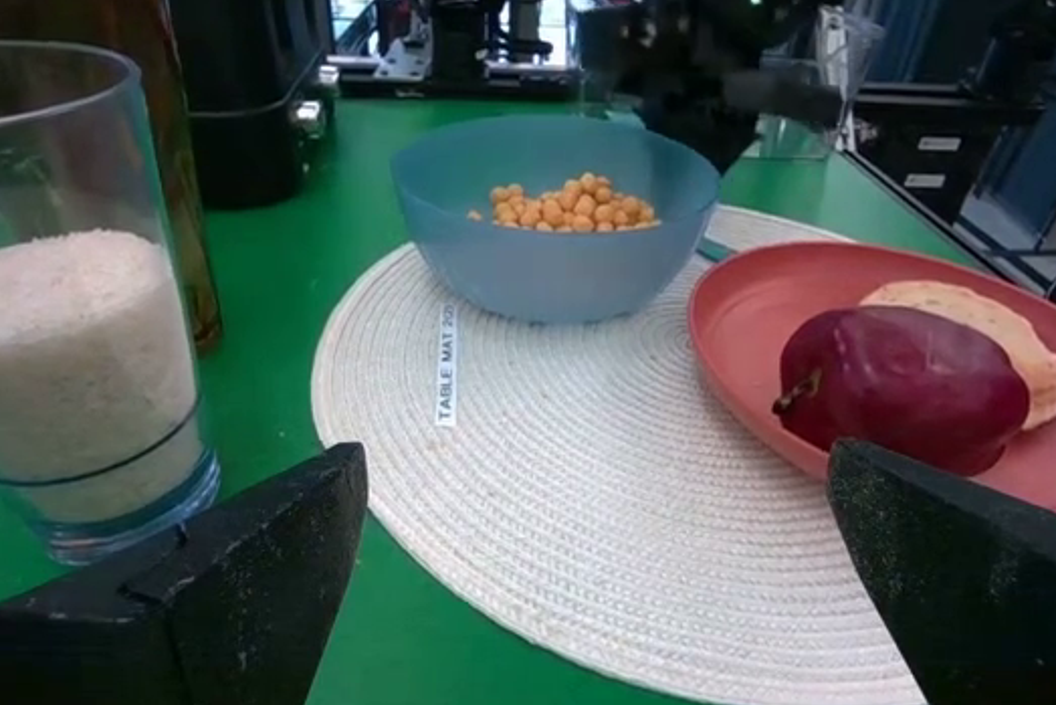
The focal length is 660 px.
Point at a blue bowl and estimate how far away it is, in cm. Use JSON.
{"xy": [540, 277], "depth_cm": 30.3}
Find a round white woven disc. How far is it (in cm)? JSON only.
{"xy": [598, 510], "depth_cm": 24.9}
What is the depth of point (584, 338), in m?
0.34
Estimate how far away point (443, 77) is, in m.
0.68
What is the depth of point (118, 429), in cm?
18.8
